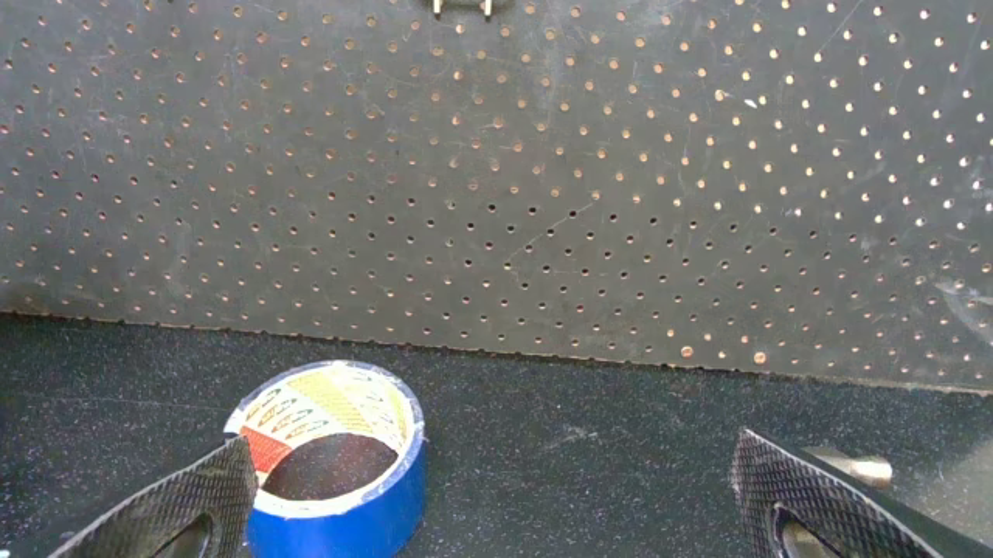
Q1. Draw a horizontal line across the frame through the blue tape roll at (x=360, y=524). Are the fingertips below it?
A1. No.

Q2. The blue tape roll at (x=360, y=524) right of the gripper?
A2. no

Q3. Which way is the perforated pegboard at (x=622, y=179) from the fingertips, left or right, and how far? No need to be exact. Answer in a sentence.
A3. The lateral offset of the perforated pegboard at (x=622, y=179) from the gripper fingertips is 7 centimetres right.

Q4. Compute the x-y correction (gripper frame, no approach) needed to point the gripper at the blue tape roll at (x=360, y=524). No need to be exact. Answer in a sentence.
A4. To center the blue tape roll at (x=360, y=524) on the tool axis, the gripper moves 6 centimetres left and 11 centimetres down.

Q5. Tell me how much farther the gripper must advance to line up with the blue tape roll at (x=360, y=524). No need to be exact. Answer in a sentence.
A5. In the pointing direction, the distance still to close between the jaws and the blue tape roll at (x=360, y=524) is 6 centimetres.

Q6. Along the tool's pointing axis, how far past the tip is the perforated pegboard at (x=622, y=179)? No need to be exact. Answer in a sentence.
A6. Along where the gripper points, the separation between its tips and the perforated pegboard at (x=622, y=179) is 23 centimetres.

